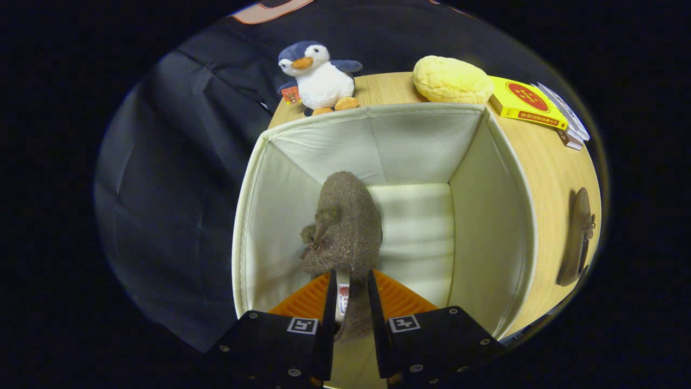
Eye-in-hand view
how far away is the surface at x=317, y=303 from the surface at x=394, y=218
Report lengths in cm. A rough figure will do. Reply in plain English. A string stretched from the surface at x=394, y=218 to the surface at x=317, y=303 would measure 18 centimeters.
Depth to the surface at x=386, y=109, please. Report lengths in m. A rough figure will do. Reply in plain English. The surface at x=386, y=109 lies at roughly 0.11 meters from the camera.
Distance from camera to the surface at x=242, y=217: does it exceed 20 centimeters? no
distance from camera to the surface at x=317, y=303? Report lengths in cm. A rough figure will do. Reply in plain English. Seen from the camera, the surface at x=317, y=303 lies at a depth of 9 centimeters.
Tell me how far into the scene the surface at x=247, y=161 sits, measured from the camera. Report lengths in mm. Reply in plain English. The surface at x=247, y=161 appears at a camera distance of 669 millimeters.
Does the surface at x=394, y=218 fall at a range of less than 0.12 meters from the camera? no
